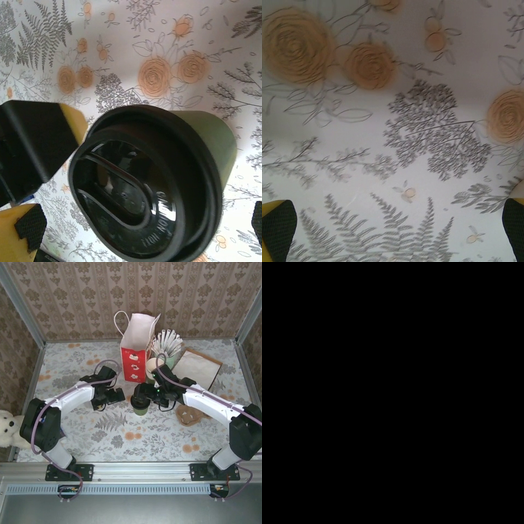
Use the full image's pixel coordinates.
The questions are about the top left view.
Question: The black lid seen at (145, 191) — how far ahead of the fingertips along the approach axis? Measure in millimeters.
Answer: 6 millimeters.

